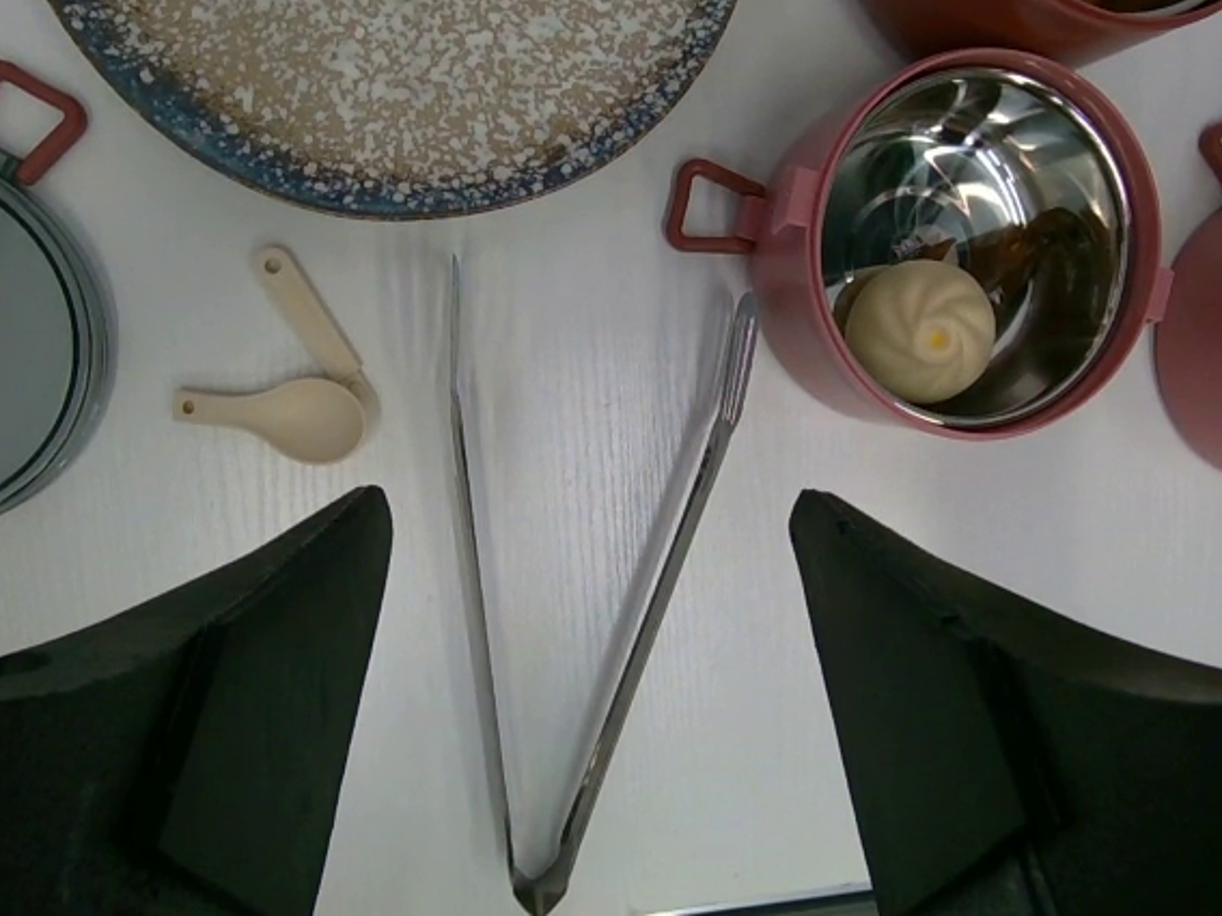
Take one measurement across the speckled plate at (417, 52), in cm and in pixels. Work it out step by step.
Actual size ≈ 22.7 cm
Edges: (85, 49), (712, 49)
Size in the image = 712 - 85 = 627 px
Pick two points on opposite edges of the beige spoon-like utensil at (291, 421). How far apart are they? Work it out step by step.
Actual size ≈ 7.2 cm
Edges: (179, 421), (365, 421)
Size in the image = 365 - 179 = 186 px
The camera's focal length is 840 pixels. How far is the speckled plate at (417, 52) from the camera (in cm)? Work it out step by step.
Distance = focal length * actual size / size in the image = 840 * 22.7 / 627 = 30.4 cm
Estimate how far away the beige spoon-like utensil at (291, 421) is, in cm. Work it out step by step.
Distance = focal length * actual size / size in the image = 840 * 7.2 / 186 = 32.5 cm
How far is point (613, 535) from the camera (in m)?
0.358
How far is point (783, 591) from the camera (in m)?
0.373
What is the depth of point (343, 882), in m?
0.350
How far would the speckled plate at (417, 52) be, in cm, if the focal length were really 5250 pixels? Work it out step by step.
Distance = focal length * actual size / size in the image = 5250 * 22.7 / 627 = 190.1 cm
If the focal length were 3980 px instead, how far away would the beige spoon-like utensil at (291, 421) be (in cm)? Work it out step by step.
Distance = focal length * actual size / size in the image = 3980 * 7.2 / 186 = 154.1 cm
